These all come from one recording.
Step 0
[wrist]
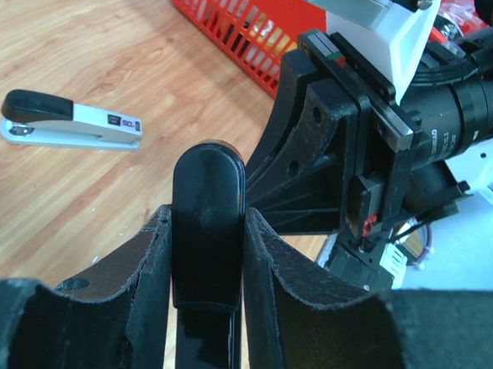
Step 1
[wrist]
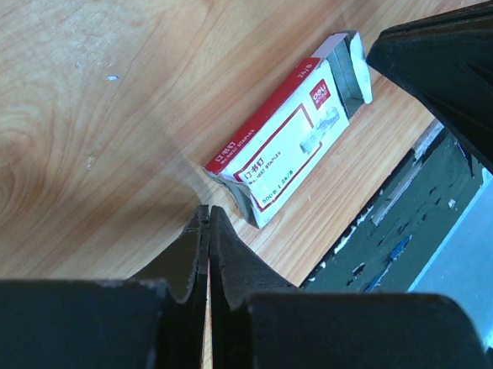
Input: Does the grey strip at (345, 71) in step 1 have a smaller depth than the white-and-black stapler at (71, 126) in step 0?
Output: Yes.
